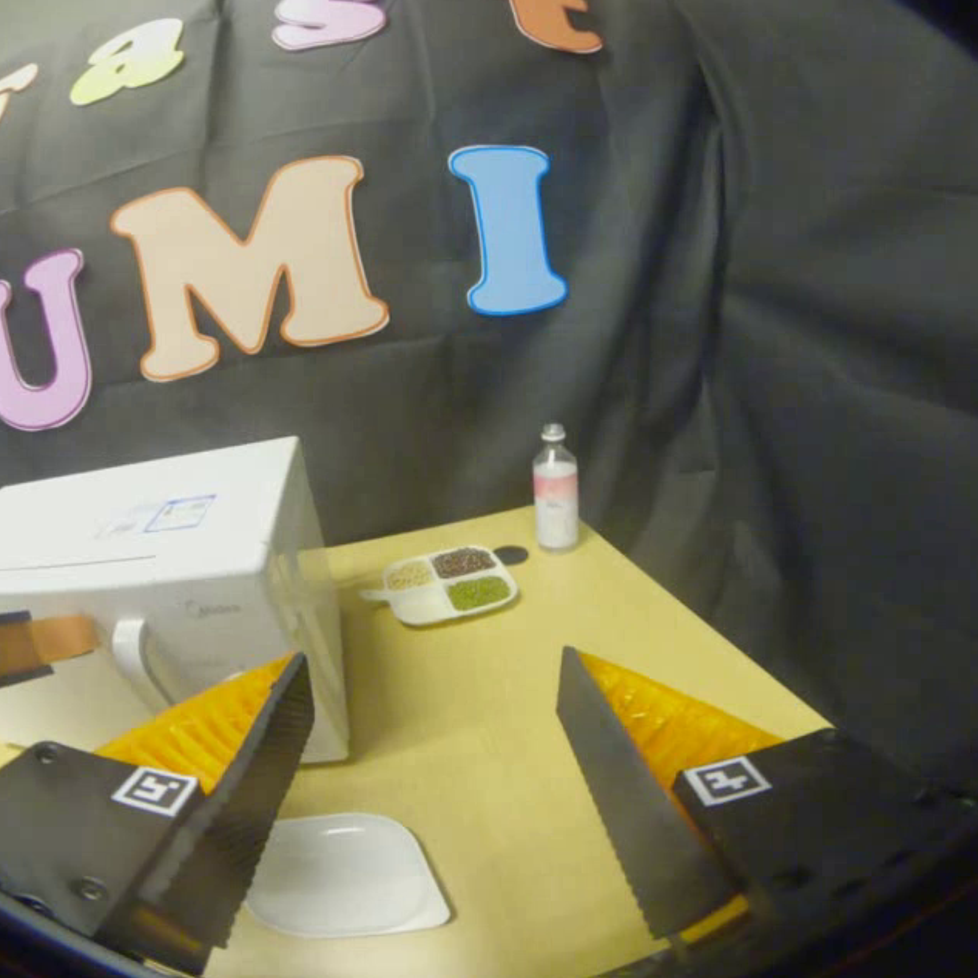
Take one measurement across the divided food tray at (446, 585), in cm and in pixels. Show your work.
Actual size ≈ 17.5 cm
Edges: (380, 601), (508, 571)
Apparent size = √((508 - 380)² + (601 - 571)²) = 131 px
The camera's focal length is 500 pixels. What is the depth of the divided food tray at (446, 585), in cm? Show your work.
Distance = focal length · actual size / apparent size = 500 · 17.5 / 131 = 66.8 cm
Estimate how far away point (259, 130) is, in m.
0.545
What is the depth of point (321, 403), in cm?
72.0
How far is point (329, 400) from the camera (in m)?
0.721
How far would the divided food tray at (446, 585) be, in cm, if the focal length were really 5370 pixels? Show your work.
Distance = focal length · actual size / apparent size = 5370 · 17.5 / 131 = 717.4 cm
